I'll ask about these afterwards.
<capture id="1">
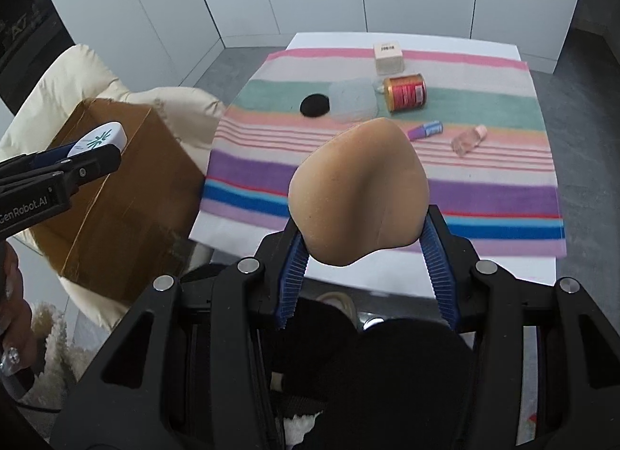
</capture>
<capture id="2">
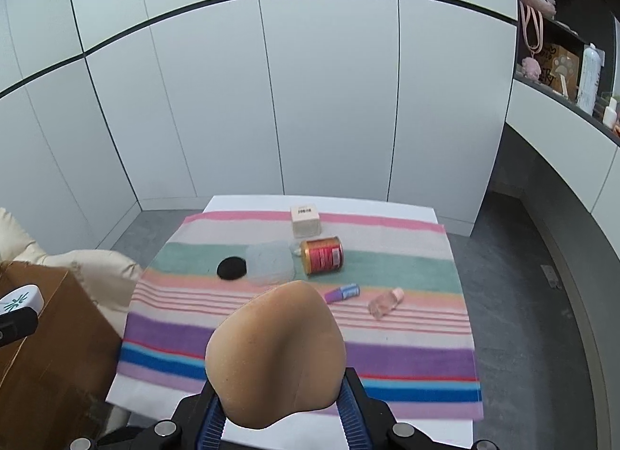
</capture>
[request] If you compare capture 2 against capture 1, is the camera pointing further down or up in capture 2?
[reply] up
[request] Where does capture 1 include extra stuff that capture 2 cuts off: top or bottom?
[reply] bottom
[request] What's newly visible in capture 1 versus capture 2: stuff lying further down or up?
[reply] down
